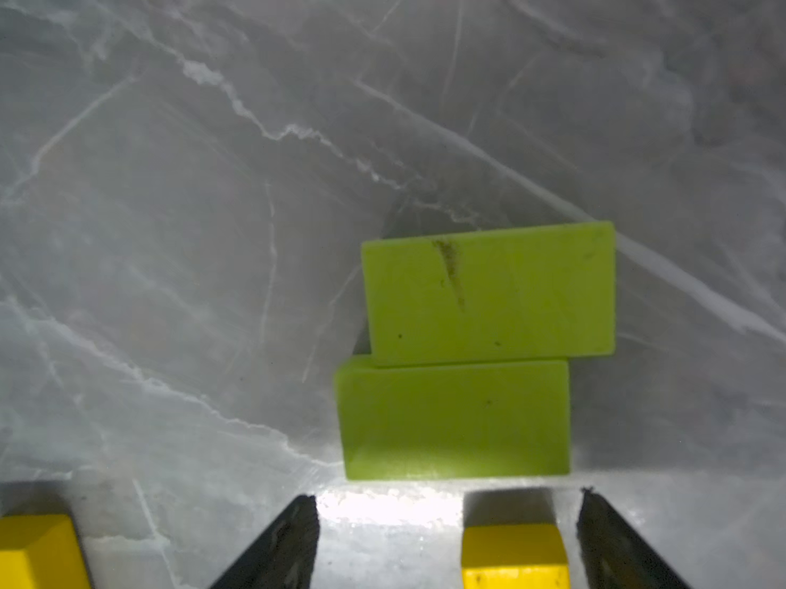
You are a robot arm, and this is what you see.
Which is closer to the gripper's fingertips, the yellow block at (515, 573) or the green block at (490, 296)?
The answer is the yellow block.

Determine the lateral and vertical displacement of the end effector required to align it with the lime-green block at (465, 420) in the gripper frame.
Go 0.8cm to the right and 2.4cm up.

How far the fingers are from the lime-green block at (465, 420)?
Something like 2.7cm.

